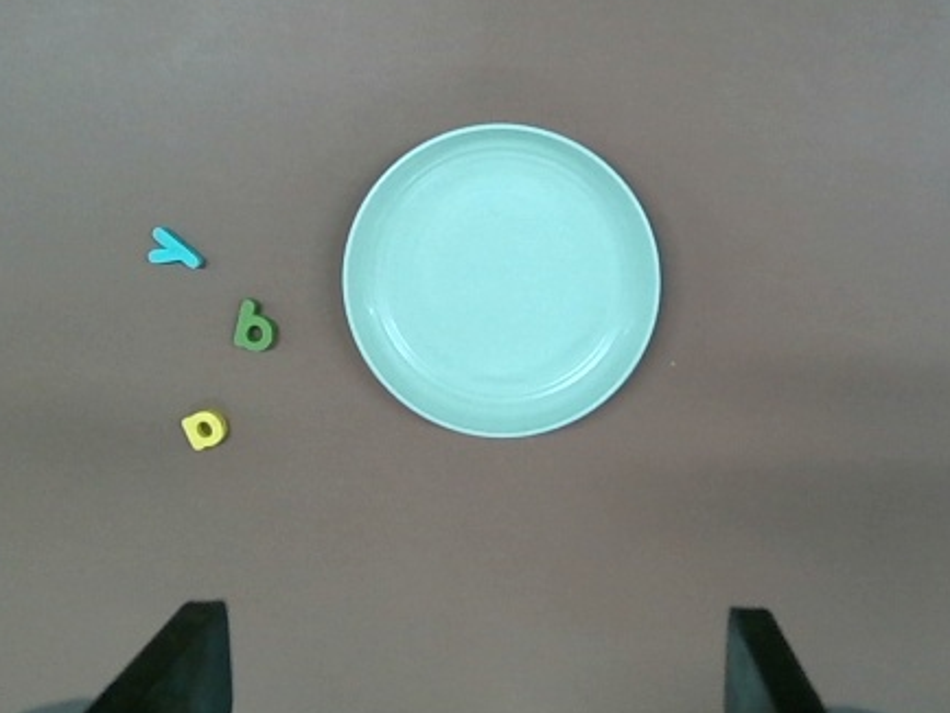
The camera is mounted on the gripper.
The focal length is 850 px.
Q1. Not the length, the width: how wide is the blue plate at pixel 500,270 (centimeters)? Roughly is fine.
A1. 20 cm

